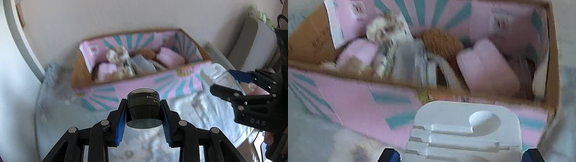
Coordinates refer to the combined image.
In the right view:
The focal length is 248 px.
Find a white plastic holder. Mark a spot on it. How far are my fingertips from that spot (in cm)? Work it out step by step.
Where the fingertips would meet: at (460, 154), depth ≈ 12.9 cm
White plastic holder: at (461, 153), depth ≈ 11.6 cm
Forward = object depth - fingertip depth = 11.6 - 12.9 = -1.3 cm
Right of the fingertips ≈ 0.0 cm
Down from the fingertips ≈ -0.4 cm
Distance = √(forward² + right² + down²) = √((-1.3)² + 0.0² + (-0.4)²) = 1.4 cm
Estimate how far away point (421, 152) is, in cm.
11.7
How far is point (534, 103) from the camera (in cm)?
17.9
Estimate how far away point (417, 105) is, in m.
0.208
